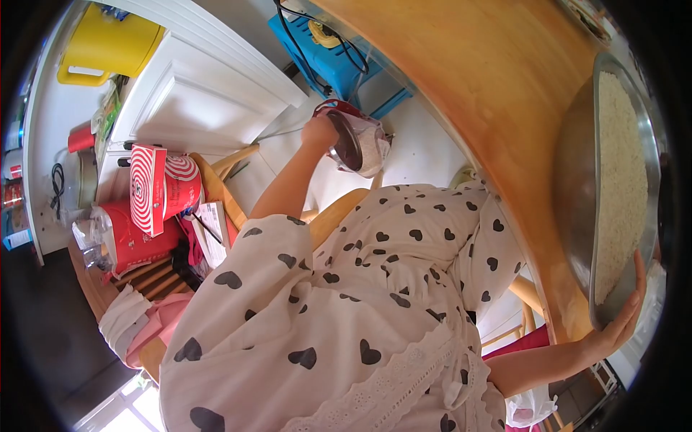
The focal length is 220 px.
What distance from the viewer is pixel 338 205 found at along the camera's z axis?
0.557 meters

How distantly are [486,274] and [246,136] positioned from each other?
0.961m

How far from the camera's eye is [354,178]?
947 millimetres

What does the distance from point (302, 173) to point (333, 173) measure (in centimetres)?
61.5

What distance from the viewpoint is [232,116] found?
679mm

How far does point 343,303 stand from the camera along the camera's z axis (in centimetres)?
19.8

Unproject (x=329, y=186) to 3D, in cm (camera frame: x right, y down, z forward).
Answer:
(-3.6, -12.0, 96.4)

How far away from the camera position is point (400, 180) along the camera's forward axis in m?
0.909

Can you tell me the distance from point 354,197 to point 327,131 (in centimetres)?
20.1

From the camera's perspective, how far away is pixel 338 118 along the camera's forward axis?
55.8cm

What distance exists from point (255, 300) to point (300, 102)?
957 mm

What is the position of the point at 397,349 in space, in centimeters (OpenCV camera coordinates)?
(5.3, 11.9, 16.4)

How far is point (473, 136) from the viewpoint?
17.4 centimetres

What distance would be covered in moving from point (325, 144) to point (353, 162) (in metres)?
0.179

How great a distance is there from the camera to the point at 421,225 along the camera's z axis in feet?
1.244

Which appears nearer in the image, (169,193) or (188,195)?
(169,193)

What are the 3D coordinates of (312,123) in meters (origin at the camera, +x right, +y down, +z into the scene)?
(-0.050, -0.182, 0.420)

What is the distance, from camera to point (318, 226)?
57.1cm

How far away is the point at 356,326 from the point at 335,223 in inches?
16.09
